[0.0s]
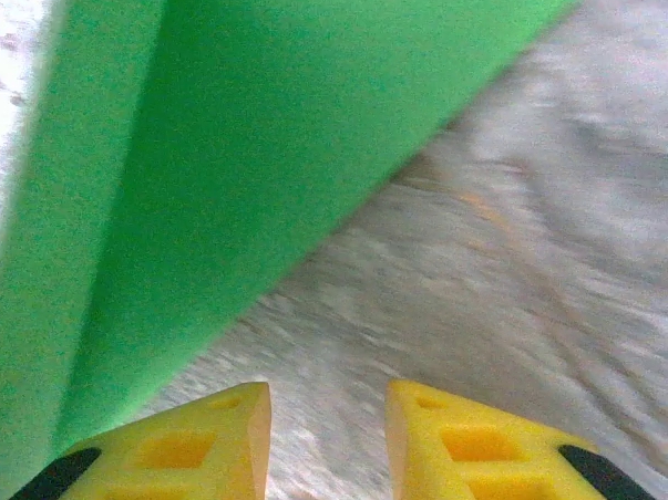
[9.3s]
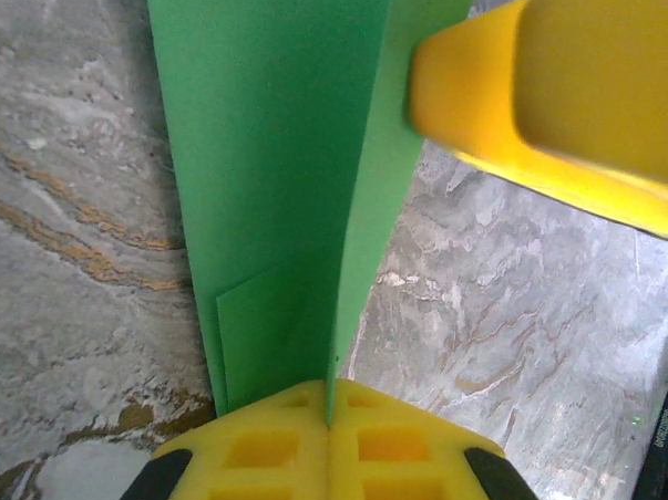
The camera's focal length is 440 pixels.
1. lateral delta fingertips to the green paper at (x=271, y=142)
Maybe 10 mm left.
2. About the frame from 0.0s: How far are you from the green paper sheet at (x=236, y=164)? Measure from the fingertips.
Roughly 60 mm.
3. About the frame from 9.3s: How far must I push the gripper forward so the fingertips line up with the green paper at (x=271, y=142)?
Something like 6 mm.
